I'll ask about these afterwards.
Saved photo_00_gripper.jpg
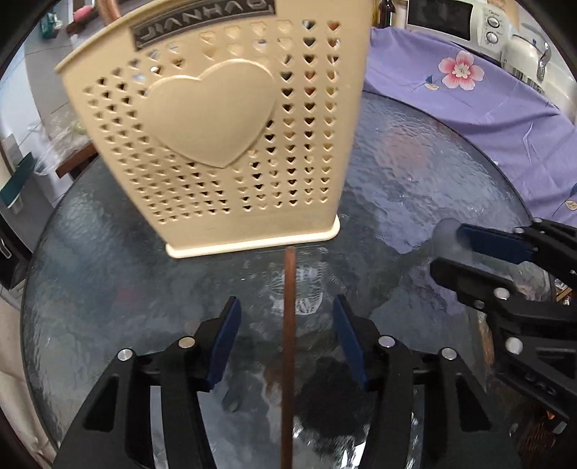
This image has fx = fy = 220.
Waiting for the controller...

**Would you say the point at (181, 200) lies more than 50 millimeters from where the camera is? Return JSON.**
{"answer": true}

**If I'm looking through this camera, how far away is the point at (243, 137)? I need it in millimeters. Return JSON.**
{"answer_mm": 87}

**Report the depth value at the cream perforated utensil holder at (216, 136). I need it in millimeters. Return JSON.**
{"answer_mm": 84}

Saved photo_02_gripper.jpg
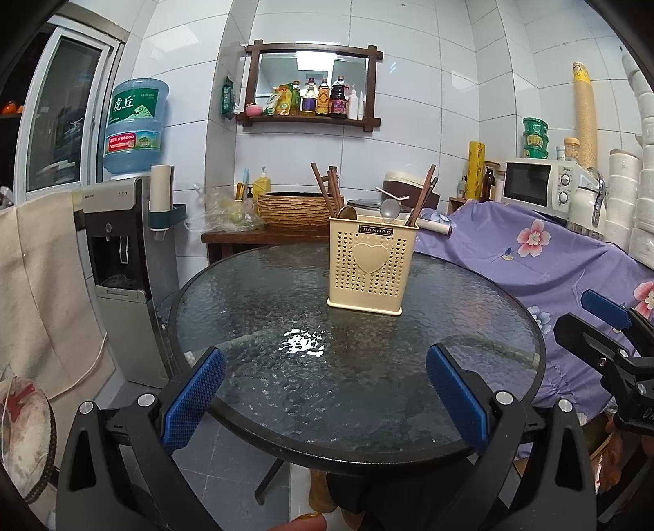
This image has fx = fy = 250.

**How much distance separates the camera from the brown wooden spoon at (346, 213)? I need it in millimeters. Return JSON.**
{"answer_mm": 421}

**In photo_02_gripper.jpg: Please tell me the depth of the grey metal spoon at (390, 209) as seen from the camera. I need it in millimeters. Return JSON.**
{"answer_mm": 423}

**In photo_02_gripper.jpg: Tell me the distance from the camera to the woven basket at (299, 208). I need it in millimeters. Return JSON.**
{"answer_mm": 945}

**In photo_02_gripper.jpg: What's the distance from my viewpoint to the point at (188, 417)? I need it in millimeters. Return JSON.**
{"answer_mm": 72}

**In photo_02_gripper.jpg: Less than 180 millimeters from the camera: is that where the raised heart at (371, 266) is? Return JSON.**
{"answer": false}

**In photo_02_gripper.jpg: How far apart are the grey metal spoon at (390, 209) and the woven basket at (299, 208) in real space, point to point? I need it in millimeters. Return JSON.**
{"answer_mm": 583}

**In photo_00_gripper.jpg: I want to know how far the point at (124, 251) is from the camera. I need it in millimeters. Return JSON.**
{"answer_mm": 164}

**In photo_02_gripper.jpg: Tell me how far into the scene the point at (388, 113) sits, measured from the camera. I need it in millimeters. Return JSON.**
{"answer_mm": 1188}

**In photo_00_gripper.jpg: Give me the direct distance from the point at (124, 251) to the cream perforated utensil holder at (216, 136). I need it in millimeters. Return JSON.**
{"answer_mm": 154}

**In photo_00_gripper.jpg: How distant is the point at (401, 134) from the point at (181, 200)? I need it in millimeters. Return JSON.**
{"answer_mm": 304}

